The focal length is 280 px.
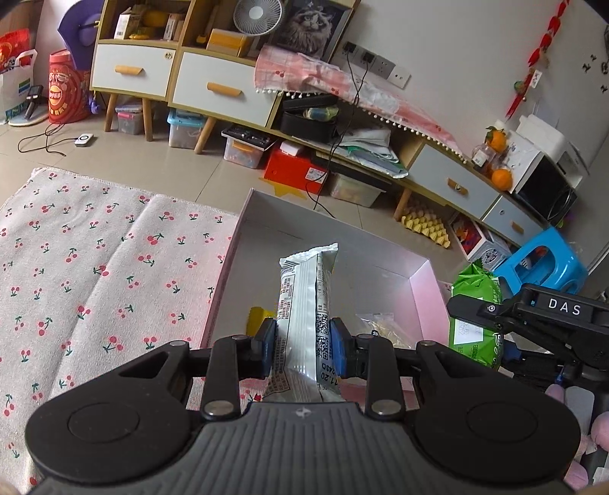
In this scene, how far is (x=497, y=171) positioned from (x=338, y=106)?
2.433 ft

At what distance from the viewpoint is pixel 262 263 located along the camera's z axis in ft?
0.956

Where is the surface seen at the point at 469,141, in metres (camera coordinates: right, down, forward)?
(0.762, -0.531, 1.046)

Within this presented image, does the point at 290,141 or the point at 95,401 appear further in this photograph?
the point at 290,141

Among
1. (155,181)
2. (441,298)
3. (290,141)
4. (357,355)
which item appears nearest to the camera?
(357,355)

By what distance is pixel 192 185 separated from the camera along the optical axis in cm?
86.7

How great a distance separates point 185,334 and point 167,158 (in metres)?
0.919

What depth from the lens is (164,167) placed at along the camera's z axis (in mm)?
877

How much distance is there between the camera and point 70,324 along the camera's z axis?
0.166 metres

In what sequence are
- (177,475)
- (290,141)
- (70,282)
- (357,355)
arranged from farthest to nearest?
(290,141)
(70,282)
(357,355)
(177,475)

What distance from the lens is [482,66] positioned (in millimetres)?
854

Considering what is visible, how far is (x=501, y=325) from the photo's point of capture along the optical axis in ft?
0.453

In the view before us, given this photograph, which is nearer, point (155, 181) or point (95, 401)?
point (95, 401)

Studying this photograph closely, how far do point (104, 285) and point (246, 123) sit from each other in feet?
2.745

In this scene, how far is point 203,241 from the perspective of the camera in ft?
0.924

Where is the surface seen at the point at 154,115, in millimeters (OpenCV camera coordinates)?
(-592, -573, 918)

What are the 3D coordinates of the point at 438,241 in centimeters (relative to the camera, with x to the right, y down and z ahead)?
(62.7, -7.7, 119.9)

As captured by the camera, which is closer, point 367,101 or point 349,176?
point 367,101

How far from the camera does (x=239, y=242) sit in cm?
29.6

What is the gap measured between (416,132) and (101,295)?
99.0cm

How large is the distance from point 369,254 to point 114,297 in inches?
11.40

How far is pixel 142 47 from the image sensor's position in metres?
0.644

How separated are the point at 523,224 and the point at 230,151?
1394 mm
